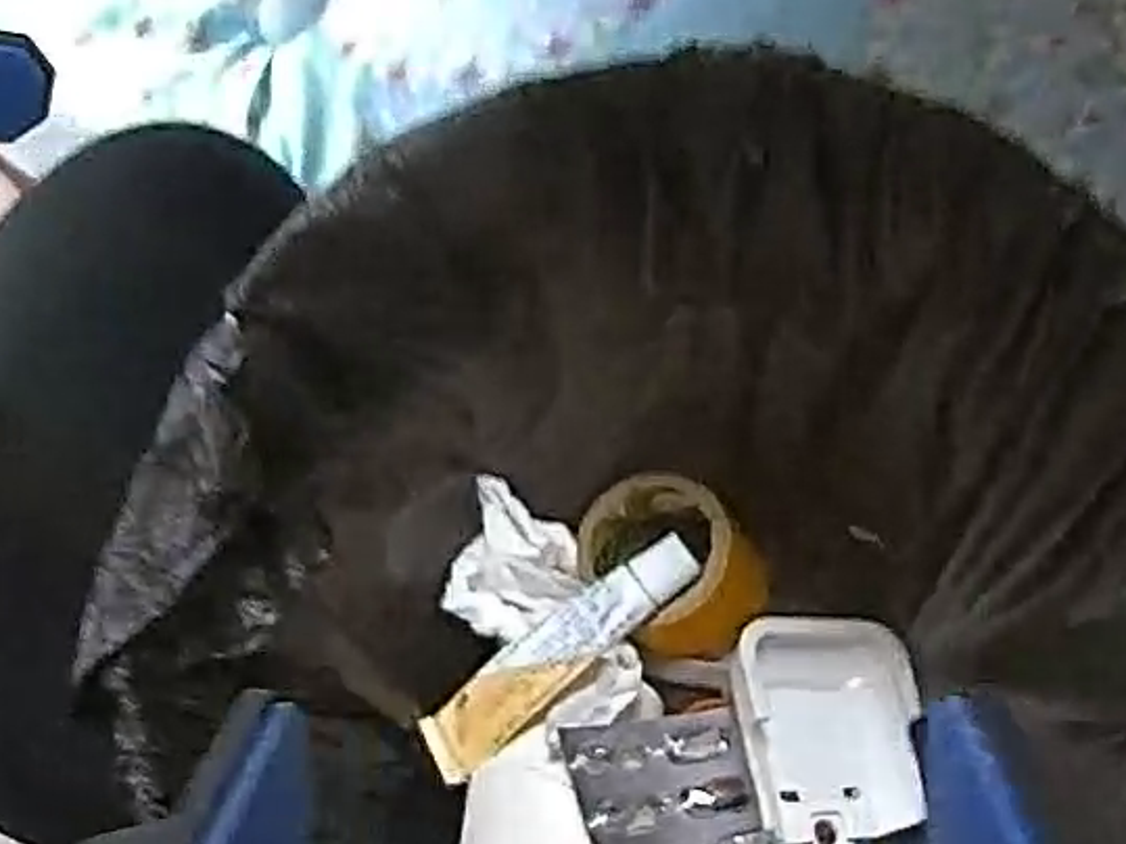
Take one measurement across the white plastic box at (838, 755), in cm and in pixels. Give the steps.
True span: about 6.6 cm
Opposite edges: (803, 618), (861, 843)
Span in pixels = sqrt((861 - 803)^2 + (843 - 618)^2) = 232 px
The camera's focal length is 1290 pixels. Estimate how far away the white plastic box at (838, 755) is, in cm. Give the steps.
Depth = focal length * true span / span in pixels = 1290 * 6.6 / 232 = 36.7 cm
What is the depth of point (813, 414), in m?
0.35
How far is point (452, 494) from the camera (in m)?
0.37
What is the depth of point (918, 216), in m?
0.27
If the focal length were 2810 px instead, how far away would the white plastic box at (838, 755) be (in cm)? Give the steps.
Depth = focal length * true span / span in pixels = 2810 * 6.6 / 232 = 79.9 cm
